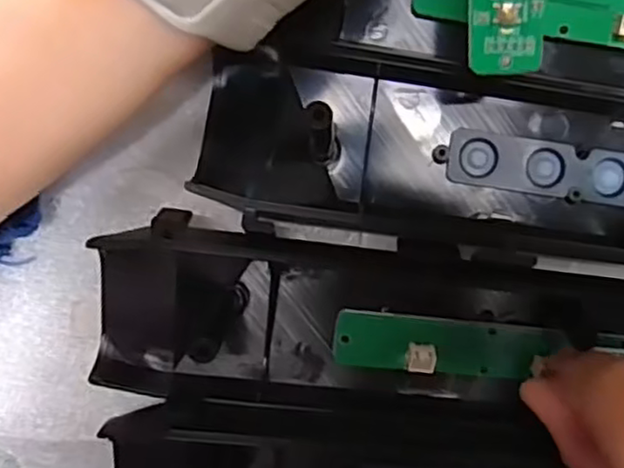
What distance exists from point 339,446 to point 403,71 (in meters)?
0.12

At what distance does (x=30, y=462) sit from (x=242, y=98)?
0.14 meters

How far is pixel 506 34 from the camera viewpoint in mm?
164

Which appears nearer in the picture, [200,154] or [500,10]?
[500,10]

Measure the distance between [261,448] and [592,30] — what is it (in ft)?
0.56

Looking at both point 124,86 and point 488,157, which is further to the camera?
point 488,157

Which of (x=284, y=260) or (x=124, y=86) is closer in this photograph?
(x=124, y=86)

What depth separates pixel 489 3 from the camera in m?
0.16

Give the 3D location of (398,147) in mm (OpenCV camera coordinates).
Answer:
(28, -28, 213)

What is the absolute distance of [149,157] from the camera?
221mm

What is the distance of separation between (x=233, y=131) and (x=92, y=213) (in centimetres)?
5.3

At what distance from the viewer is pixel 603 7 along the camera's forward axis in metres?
0.19

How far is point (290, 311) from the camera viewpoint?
21.7 cm

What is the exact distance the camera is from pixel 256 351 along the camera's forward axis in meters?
0.22

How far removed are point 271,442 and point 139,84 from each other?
12.8cm

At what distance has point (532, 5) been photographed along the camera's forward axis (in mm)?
161

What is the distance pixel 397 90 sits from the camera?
210mm

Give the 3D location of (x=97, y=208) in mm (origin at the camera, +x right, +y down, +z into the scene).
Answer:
(-65, -8, 226)

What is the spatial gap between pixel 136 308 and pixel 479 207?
0.11 m

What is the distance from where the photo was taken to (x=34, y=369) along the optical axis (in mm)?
226

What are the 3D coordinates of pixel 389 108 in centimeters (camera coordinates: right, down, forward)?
(2.5, -4.0, 21.1)
